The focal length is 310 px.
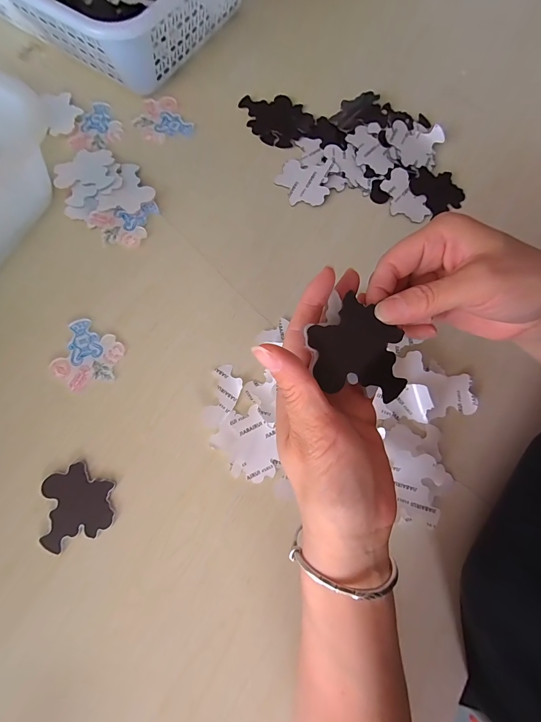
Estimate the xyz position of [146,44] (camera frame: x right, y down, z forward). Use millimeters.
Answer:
(-128, -327, 321)

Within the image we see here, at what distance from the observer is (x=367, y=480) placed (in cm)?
14.8

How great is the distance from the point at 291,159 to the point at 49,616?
486 mm

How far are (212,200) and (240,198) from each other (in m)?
0.031

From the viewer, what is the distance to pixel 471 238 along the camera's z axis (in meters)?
0.171

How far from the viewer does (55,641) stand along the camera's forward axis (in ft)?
0.798

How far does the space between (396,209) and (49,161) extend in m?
0.382

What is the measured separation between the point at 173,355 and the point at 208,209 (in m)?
0.167

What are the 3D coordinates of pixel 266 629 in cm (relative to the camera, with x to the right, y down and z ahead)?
(-0.3, 21.6, 25.0)

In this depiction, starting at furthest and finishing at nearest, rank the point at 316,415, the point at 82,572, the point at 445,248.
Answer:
the point at 82,572
the point at 445,248
the point at 316,415

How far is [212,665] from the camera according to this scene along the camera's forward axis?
246mm

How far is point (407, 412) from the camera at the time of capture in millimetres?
286

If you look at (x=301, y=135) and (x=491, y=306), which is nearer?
(x=491, y=306)

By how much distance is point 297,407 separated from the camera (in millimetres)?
147

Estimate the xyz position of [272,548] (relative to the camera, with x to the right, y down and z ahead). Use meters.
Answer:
(0.002, 0.158, 0.262)

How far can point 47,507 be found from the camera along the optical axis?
26.5cm

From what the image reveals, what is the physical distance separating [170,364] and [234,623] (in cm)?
22.4

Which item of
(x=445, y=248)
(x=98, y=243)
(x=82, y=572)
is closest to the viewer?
(x=445, y=248)

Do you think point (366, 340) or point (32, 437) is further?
point (32, 437)

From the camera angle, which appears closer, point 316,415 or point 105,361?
point 316,415

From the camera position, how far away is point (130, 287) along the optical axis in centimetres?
31.1

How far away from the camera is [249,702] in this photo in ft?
0.784

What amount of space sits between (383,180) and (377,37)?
563 millimetres
